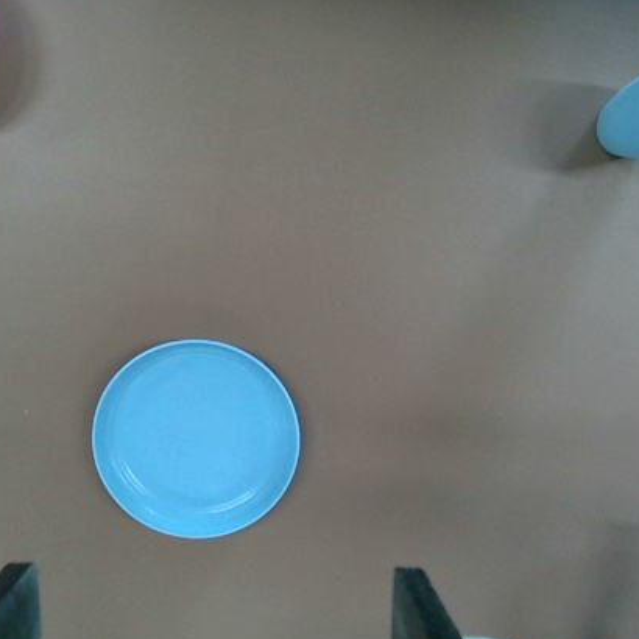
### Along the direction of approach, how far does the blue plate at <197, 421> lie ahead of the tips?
~0.430 metres

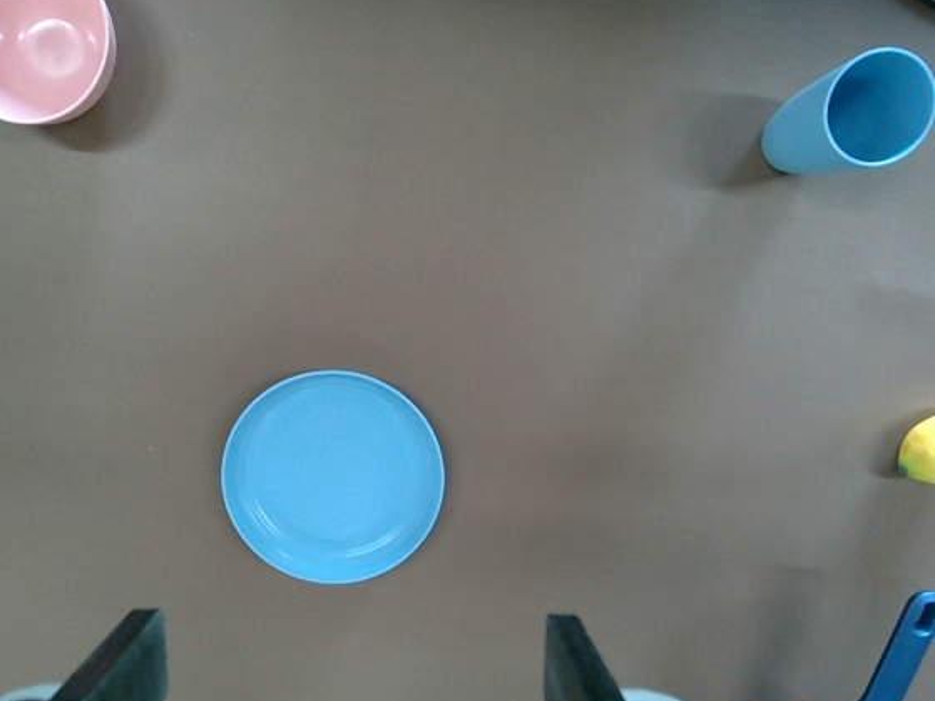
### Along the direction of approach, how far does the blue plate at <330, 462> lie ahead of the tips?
~0.430 metres

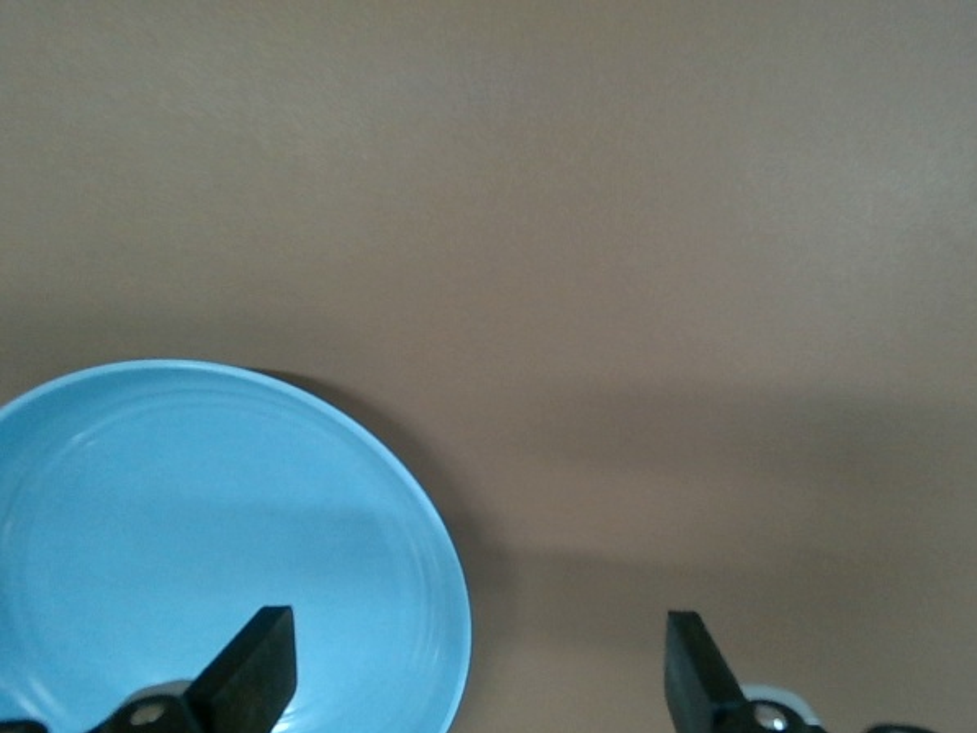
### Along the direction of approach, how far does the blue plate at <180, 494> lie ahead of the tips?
~0.080 metres

